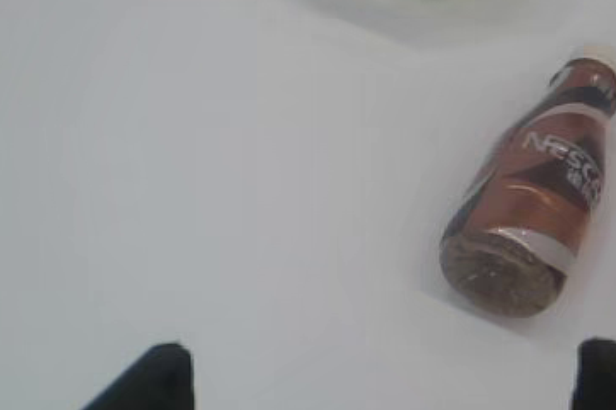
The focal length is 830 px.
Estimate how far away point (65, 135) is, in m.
0.47
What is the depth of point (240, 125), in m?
0.47
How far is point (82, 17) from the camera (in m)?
0.53
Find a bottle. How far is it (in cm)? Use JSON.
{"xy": [511, 242], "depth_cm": 35.2}
